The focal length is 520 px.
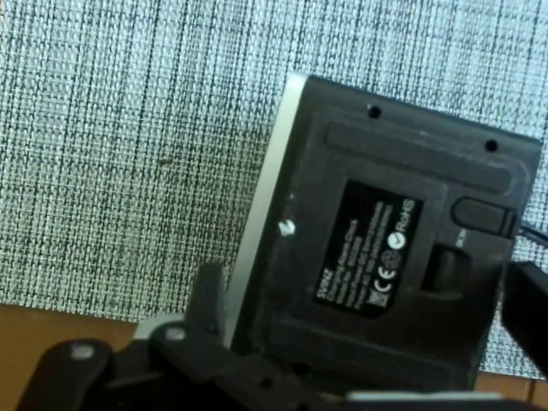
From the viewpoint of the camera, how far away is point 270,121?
216mm

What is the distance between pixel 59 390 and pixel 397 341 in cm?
10.2

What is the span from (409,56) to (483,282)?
104 mm

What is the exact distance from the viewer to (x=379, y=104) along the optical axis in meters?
0.162

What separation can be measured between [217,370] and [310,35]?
159 millimetres

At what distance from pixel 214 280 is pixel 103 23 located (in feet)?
0.422

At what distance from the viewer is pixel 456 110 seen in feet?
0.722

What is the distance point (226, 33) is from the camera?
0.214 metres

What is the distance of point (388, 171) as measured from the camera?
16.0 cm

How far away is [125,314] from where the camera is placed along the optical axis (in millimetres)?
218

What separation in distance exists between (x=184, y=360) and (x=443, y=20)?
0.180 meters

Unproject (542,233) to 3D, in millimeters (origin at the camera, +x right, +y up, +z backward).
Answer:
(115, -12, -224)

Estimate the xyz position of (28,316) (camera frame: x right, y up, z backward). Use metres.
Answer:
(-0.104, -0.047, -0.218)

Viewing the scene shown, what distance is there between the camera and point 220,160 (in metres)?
0.217

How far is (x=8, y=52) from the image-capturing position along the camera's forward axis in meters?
0.210

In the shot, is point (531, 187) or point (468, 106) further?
point (468, 106)

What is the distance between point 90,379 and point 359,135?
10.3 cm

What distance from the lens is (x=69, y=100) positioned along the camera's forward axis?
0.699 ft

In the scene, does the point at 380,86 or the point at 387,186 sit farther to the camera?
the point at 380,86

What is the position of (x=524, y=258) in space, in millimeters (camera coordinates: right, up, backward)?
(108, -23, -225)

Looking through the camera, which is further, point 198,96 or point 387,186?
point 198,96
